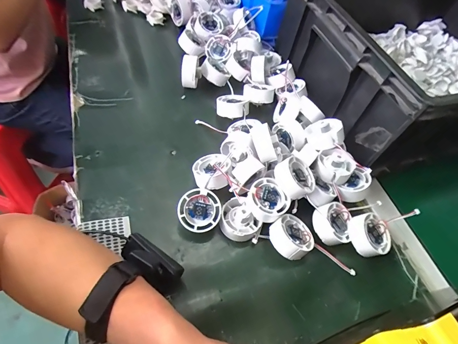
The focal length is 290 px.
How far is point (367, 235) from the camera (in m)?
0.38
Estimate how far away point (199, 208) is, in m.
0.36
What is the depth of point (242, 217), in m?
0.36
